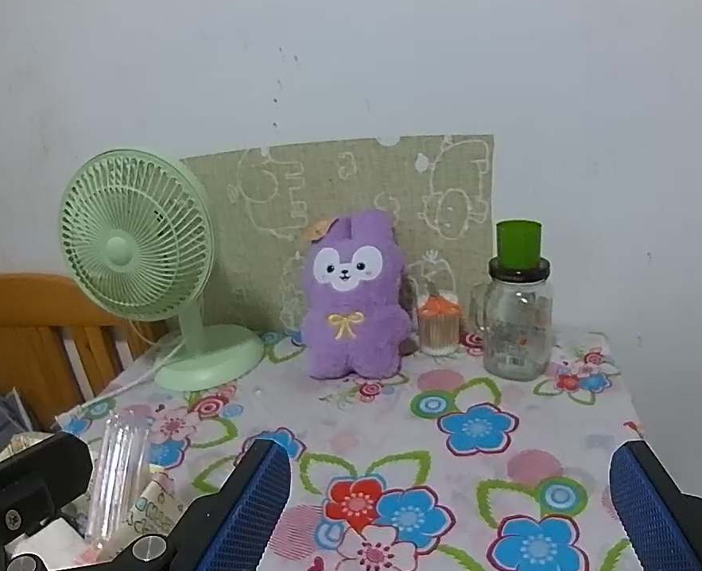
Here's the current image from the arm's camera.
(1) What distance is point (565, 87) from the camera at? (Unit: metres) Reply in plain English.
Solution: From where the picture was taken, point (565, 87) is about 0.56 m away.
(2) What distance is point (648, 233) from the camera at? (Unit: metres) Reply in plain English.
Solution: From where the picture was taken, point (648, 233) is about 0.59 m away.
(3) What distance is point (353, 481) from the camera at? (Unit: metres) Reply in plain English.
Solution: From where the picture was taken, point (353, 481) is about 0.44 m away.
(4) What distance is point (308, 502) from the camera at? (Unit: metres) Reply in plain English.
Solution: From where the picture was taken, point (308, 502) is about 0.41 m away.
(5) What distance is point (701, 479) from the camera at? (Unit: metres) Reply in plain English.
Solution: From where the picture was taken, point (701, 479) is about 0.70 m away.
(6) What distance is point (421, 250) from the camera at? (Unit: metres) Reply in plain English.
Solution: From where the picture was taken, point (421, 250) is about 0.69 m away.
